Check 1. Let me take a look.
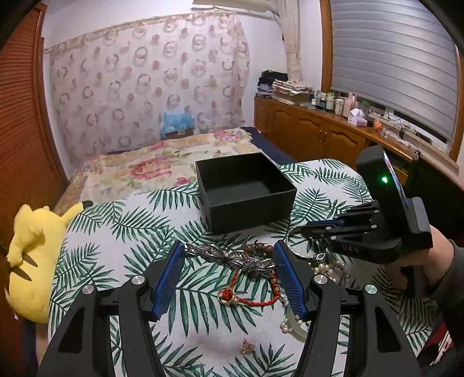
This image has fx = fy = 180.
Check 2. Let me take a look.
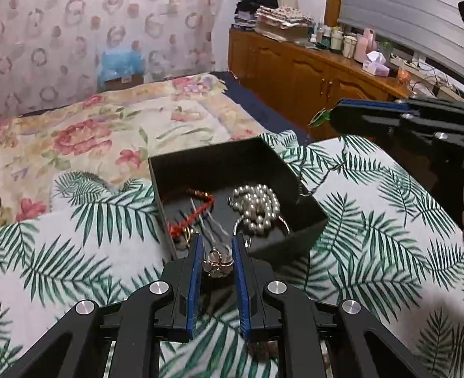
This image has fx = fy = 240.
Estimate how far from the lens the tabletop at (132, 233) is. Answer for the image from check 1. 0.251 meters.
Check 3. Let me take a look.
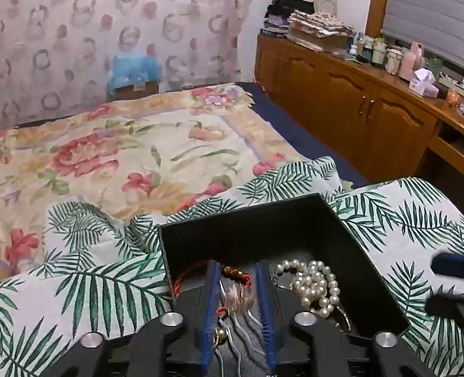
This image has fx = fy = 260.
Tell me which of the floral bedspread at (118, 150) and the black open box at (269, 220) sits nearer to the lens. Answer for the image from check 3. The black open box.
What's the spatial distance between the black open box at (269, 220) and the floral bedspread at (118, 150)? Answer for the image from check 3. 0.798 meters.
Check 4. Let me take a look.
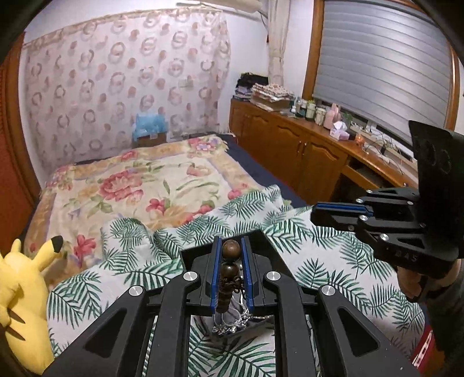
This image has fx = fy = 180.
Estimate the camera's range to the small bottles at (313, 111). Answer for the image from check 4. 1.433 meters.
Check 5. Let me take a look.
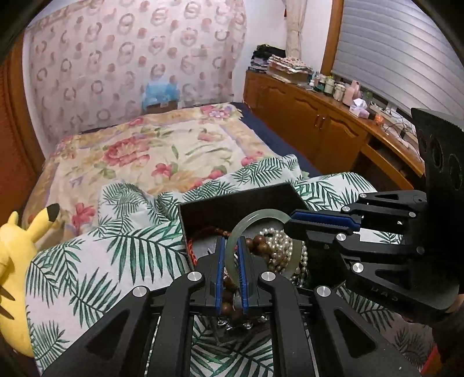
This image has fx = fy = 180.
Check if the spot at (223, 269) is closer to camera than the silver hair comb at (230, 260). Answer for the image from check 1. No.
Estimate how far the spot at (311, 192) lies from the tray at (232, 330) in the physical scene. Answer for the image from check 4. 1.354 meters.
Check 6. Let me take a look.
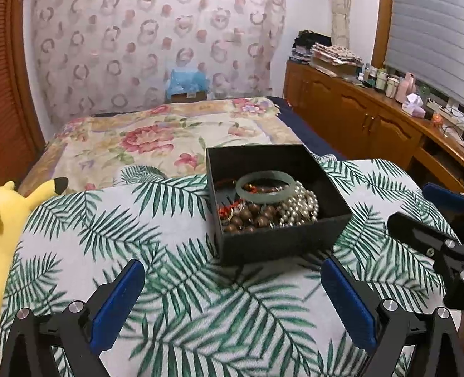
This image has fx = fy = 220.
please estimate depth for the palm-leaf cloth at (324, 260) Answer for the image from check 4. 0.293 meters.
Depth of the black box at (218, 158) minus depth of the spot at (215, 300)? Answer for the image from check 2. 0.067 meters.
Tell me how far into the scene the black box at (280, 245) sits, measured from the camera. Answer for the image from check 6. 0.191 meters.
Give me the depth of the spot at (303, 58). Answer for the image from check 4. 1.335 meters.
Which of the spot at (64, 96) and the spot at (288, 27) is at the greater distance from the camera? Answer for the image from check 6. The spot at (288, 27).
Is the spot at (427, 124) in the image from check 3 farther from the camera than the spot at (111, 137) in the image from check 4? No.
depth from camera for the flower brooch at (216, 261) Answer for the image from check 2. 0.122 meters.
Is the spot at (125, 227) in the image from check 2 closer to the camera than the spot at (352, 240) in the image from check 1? No.
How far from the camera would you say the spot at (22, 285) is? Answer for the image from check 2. 0.160 meters.
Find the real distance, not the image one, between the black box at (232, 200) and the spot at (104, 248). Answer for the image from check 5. 0.170 meters.
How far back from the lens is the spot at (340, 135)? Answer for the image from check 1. 1.169 meters.
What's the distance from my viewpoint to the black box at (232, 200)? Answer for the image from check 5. 0.180 meters.
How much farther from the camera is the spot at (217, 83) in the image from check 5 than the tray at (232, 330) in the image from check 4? 1.464 meters.
